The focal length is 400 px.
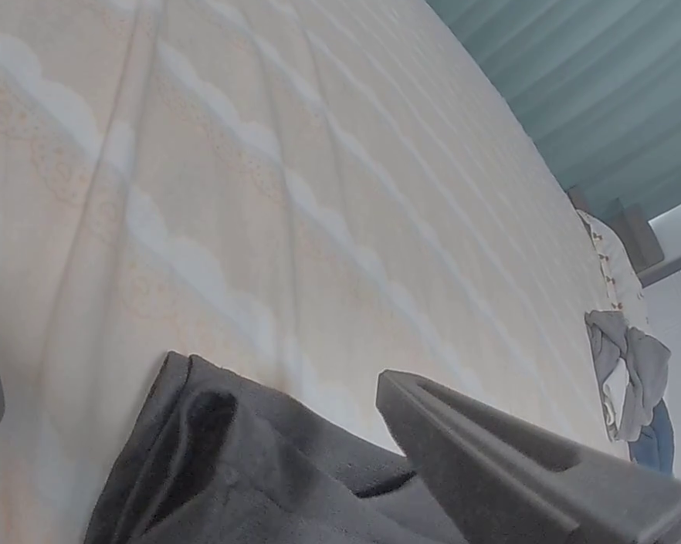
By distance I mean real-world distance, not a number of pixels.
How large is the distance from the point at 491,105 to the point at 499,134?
0.175m

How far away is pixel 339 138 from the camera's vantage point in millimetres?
245

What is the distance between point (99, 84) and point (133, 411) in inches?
4.61

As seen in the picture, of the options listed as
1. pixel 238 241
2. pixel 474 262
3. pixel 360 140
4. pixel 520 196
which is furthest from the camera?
pixel 520 196

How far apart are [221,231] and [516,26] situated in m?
1.583

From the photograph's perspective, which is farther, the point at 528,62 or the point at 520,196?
the point at 528,62

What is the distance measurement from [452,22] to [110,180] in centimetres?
155.1

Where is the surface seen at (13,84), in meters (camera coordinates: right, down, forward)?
(-0.104, -0.060, 0.090)

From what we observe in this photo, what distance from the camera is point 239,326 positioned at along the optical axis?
5.48 inches

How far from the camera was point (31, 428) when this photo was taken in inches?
2.97

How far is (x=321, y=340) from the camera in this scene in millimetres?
171

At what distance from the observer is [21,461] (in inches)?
2.80

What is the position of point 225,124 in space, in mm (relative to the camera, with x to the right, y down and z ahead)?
(-49, -66, 168)

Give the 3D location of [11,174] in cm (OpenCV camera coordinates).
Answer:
(-9.2, -2.5, 8.5)

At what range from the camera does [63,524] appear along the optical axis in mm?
75

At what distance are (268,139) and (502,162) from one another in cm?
54.7

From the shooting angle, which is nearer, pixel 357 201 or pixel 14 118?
pixel 14 118

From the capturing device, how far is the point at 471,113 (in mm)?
623

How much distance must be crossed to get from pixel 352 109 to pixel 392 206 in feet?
0.252

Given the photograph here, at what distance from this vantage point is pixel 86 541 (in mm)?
76

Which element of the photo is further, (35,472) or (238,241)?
(238,241)

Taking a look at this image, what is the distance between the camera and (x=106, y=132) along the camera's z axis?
0.116 m

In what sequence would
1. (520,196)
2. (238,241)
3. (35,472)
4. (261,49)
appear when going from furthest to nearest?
(520,196) > (261,49) > (238,241) > (35,472)
